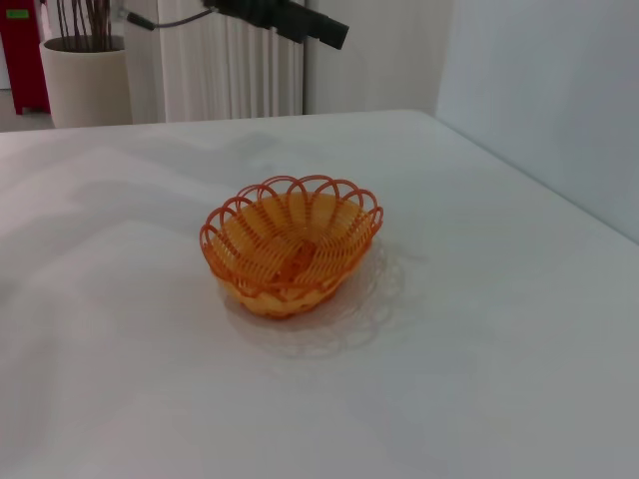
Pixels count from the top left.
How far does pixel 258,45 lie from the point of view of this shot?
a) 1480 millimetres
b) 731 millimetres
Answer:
a
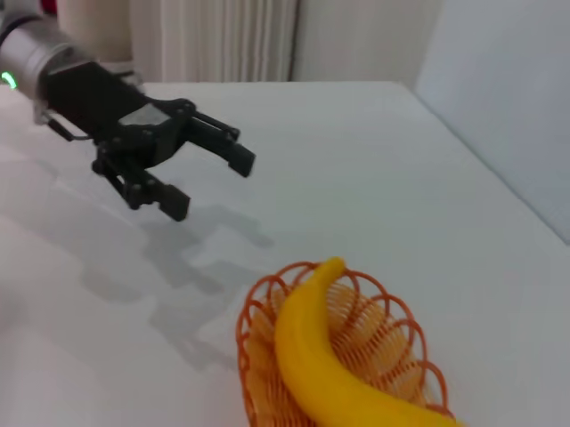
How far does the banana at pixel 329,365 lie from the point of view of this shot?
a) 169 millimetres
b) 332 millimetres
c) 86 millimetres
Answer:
b
